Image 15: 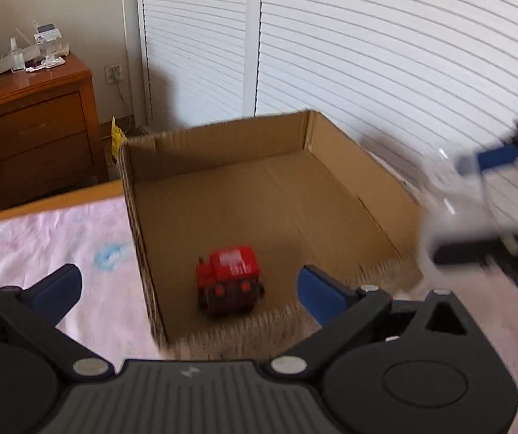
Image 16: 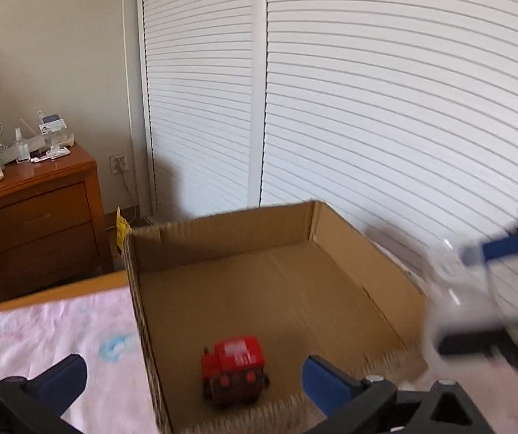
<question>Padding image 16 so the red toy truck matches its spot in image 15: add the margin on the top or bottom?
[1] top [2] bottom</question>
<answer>[2] bottom</answer>
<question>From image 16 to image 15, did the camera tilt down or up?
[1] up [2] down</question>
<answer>[2] down</answer>
